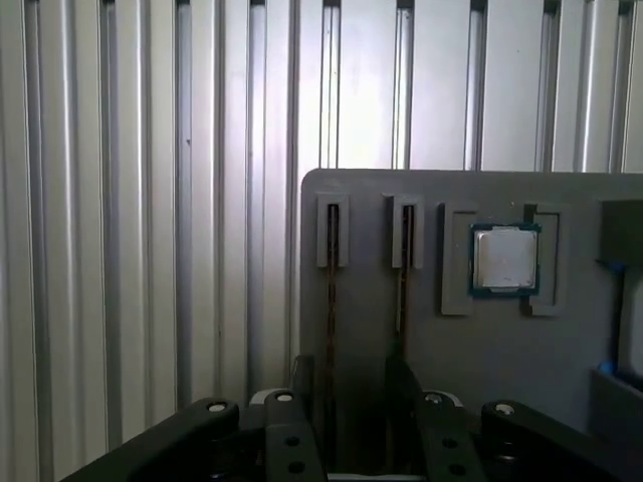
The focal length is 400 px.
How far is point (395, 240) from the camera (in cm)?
19.2
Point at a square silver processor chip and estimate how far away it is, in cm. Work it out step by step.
Position in the image: (505, 250)
Opposite edges: (504, 226), (504, 290)
Size in the image = 290 - 226 = 64 px
True size ≈ 3.3 cm
Depth = focal length * true size / size in the image = 400 * 3.3 / 64 = 20.6 cm
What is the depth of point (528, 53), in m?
0.212
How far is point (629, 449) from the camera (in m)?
0.191
